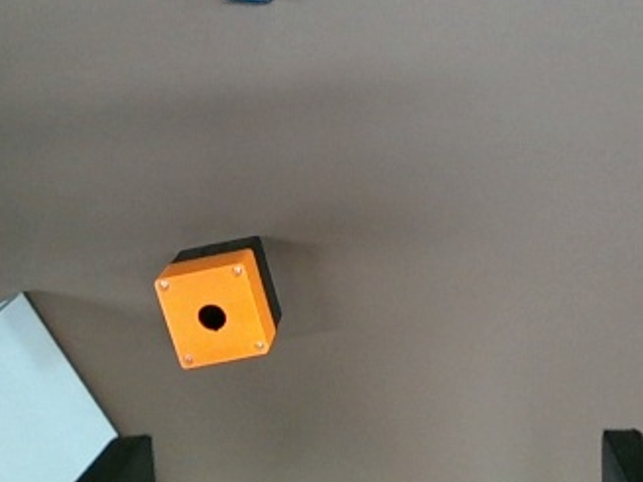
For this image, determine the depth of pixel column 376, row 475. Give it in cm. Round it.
Its depth is about 73 cm.
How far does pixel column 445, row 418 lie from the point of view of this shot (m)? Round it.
Its depth is about 0.70 m.
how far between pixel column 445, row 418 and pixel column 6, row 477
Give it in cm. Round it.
approx 35 cm
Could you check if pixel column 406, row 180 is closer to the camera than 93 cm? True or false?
True
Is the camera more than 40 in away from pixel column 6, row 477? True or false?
False
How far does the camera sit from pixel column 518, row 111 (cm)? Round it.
Maybe 59 cm.
